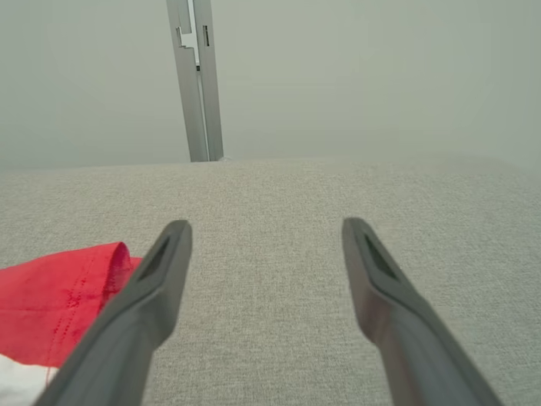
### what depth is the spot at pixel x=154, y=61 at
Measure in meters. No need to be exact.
Around 0.68 m.

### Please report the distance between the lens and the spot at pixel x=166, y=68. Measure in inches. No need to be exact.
Around 27 in.

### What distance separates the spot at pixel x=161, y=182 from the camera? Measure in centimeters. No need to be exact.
Around 42 cm.

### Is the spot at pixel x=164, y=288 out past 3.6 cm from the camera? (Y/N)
Y.

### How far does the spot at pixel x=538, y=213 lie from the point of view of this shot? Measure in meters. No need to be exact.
Around 0.37 m.

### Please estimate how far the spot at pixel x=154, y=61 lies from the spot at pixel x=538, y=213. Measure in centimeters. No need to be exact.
Around 62 cm.

